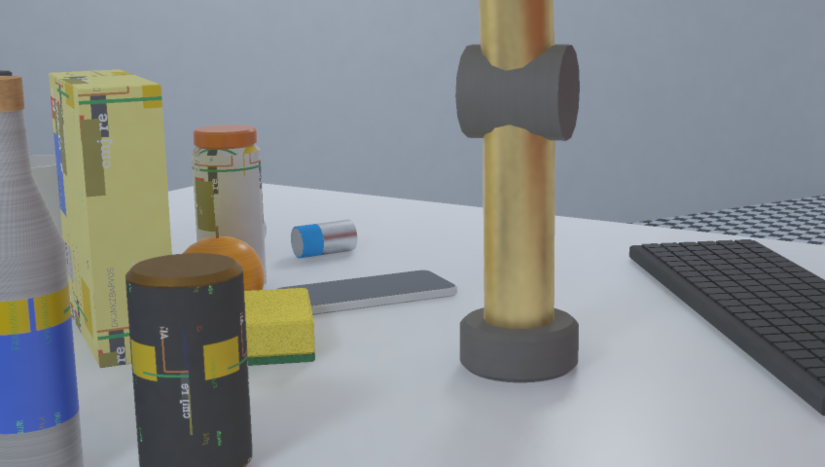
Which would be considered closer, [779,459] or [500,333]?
[779,459]

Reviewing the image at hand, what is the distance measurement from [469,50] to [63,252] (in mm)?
314

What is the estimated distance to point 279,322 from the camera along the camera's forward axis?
2.845 feet

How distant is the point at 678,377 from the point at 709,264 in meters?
0.274

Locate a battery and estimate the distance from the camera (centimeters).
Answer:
[323,238], 119.3 centimeters

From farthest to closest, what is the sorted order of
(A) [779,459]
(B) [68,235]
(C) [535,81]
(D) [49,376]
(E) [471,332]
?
1. (B) [68,235]
2. (E) [471,332]
3. (C) [535,81]
4. (A) [779,459]
5. (D) [49,376]

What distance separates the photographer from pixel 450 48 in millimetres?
4002

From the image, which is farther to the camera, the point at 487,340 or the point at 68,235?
the point at 68,235

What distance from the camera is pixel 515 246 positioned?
817mm

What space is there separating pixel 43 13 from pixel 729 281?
277.1 centimetres

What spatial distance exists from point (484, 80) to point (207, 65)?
115.12 inches

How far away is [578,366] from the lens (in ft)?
2.805

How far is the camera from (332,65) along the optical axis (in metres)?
3.805

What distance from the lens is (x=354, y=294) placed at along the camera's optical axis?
3.376 feet

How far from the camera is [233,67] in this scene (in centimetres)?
364.8

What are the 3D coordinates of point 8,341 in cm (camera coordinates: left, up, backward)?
(21.7, -5.8, -63.0)

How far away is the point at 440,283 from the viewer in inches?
41.69

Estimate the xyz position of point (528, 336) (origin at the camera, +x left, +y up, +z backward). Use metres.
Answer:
(-0.081, -0.071, -0.815)

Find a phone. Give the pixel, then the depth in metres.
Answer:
(376, 291), 1.037 metres
